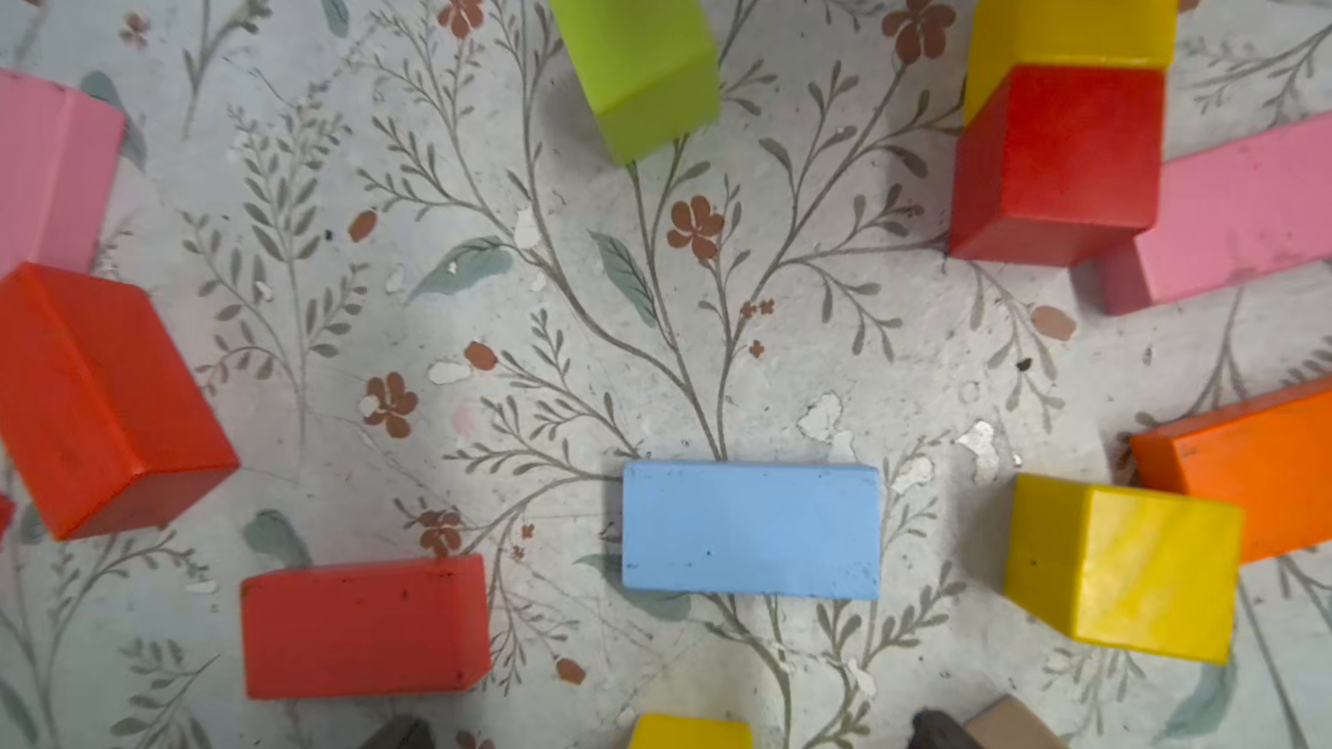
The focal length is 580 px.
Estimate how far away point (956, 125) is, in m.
0.141
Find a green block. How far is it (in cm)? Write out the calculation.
Location: (628, 10)
Endpoints: (577, 73), (706, 18)
Apparent span = √((706 - 577)² + (73 - 18)²) = 140 px
Real span ≈ 3.0 cm
Depth = focal length × real span / apparent span = 580 × 3.0 / 140 = 12.4 cm
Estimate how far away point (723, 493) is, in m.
0.135
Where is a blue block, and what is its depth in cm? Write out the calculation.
Location: (725, 527)
Endpoints: (624, 528), (879, 532)
Apparent span = √((879 - 624)² + (532 - 528)²) = 255 px
Real span ≈ 5.9 cm
Depth = focal length × real span / apparent span = 580 × 5.9 / 255 = 13.4 cm
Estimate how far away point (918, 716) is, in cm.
9.3
